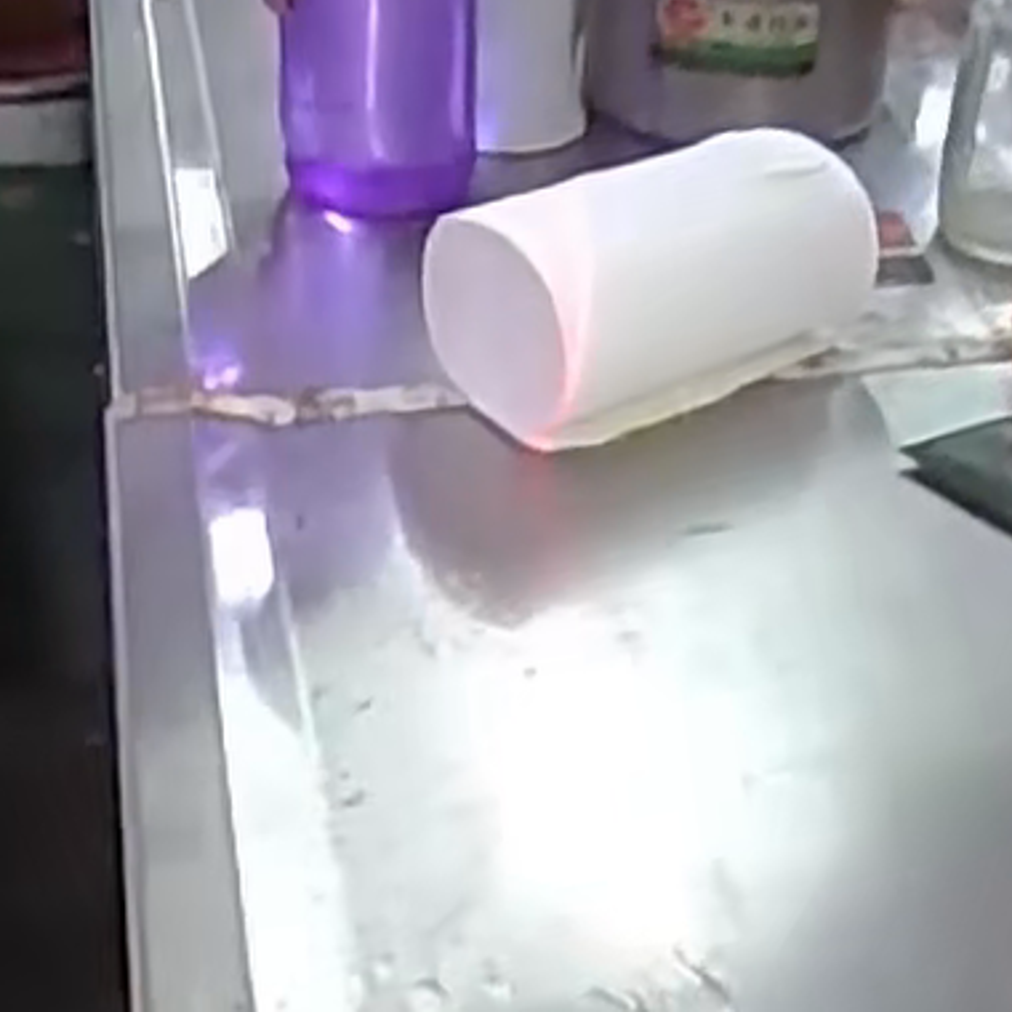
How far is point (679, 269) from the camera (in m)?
0.572
